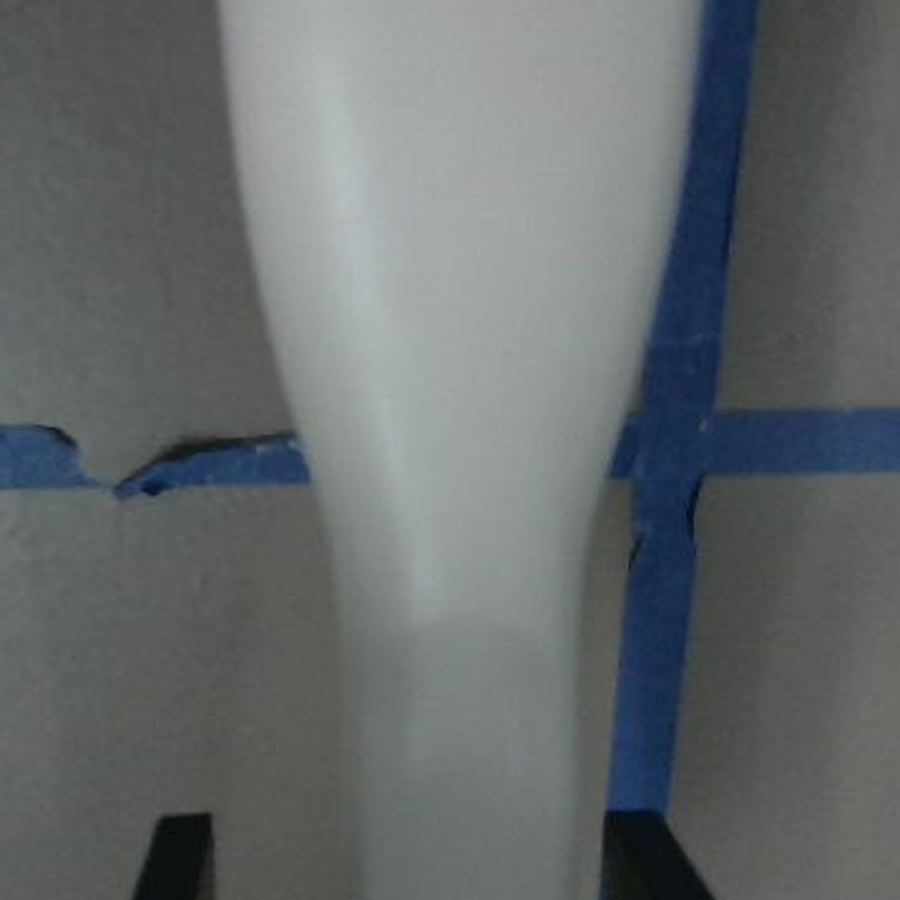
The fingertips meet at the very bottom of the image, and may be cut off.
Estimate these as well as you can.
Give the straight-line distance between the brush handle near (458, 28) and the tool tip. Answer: 11.4 cm
